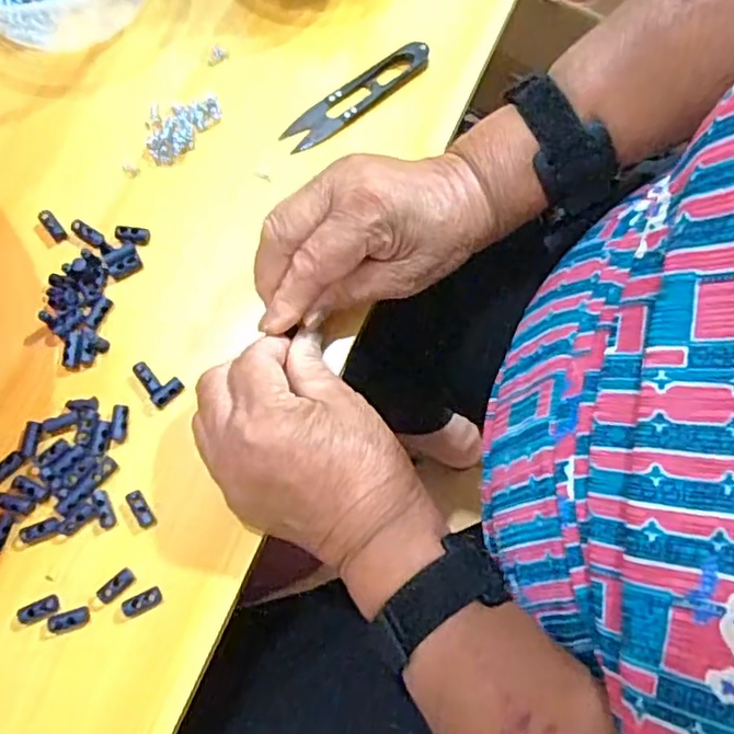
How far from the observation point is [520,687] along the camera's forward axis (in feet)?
0.820

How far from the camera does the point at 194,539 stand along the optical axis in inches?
13.46

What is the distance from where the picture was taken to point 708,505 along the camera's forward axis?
0.187 metres

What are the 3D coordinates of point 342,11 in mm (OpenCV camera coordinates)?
(-15, -223, 422)

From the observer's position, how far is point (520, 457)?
0.973 ft

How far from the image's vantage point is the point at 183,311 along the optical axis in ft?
1.217

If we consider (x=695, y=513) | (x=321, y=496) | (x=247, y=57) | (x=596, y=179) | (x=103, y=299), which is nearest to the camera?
(x=695, y=513)

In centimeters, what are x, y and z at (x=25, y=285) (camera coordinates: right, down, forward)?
(-19.2, -4.6, 37.6)

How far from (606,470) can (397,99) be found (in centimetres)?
26.7

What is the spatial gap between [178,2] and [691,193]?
34.6 centimetres

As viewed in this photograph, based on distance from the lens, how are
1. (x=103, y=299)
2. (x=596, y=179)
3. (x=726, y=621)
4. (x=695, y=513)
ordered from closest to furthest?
(x=726, y=621), (x=695, y=513), (x=596, y=179), (x=103, y=299)

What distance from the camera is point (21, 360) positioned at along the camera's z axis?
367 mm

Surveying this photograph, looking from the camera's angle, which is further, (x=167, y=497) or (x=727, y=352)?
(x=167, y=497)

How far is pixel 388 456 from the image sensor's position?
1.007ft

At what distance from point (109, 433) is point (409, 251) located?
0.181m

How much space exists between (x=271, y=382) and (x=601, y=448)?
0.148 meters

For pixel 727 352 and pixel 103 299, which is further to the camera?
pixel 103 299

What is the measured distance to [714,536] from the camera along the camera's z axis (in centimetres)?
18.2

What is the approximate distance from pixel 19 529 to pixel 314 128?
0.897 ft

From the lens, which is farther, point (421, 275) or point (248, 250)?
point (248, 250)

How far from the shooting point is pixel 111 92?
40.3cm

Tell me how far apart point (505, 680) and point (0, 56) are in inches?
17.50

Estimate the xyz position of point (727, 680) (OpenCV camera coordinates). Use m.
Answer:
(0.088, 0.077, 0.164)
